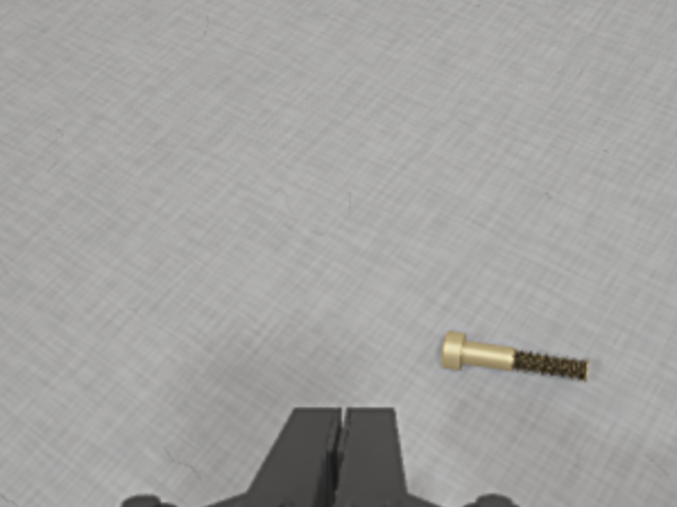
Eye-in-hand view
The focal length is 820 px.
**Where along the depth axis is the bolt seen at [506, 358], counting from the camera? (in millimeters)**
193 mm

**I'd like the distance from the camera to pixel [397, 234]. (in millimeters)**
228 mm

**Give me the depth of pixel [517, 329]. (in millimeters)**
205 mm

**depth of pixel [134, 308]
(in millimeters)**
228 mm

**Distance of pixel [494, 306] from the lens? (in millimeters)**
210 mm

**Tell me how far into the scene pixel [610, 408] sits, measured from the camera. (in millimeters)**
190 mm

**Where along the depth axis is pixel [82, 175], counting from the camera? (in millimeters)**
260 mm

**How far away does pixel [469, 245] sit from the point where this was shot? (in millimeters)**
222 mm

